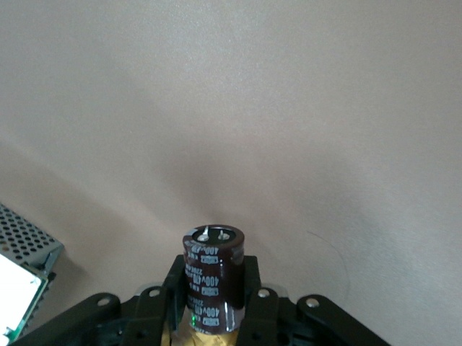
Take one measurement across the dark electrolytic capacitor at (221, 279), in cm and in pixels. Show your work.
True size ≈ 2.7 cm
Edge pixels: (187, 279), (243, 279)
Size in the image = 243 - 187 = 56 px
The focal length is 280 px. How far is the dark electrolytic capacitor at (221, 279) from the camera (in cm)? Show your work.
Distance = focal length * true size / size in the image = 280 * 2.7 / 56 = 13.5 cm
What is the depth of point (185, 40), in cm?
18.6
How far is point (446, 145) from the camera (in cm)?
18.2
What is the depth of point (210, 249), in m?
0.12
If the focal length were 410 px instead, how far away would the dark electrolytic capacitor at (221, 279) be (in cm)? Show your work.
Distance = focal length * true size / size in the image = 410 * 2.7 / 56 = 19.8 cm
